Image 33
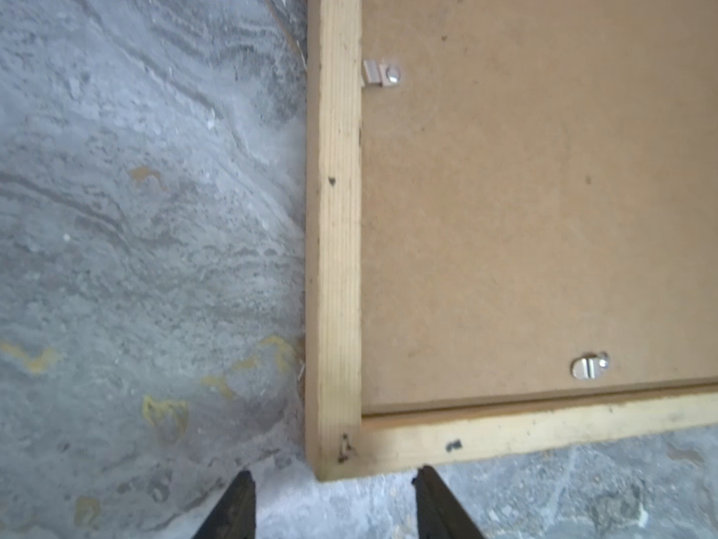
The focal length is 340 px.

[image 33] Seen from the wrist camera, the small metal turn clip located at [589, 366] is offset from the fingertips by 11.1 cm right.
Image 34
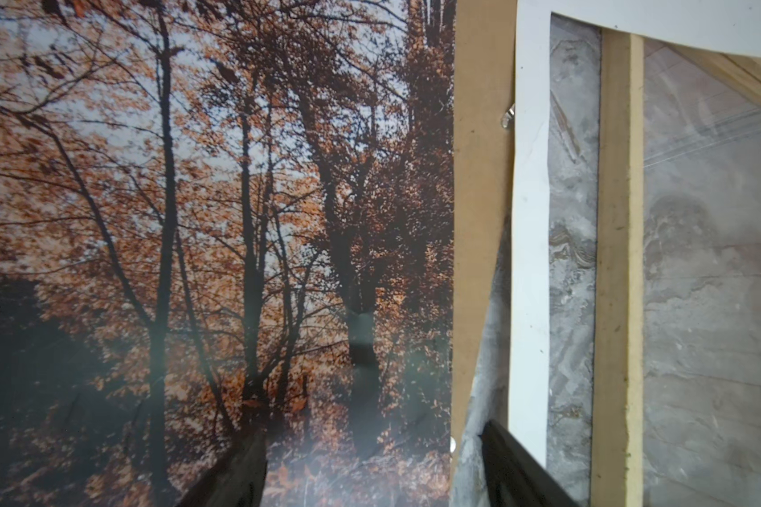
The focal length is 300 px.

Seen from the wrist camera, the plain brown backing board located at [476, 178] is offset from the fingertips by 6.2 cm right.
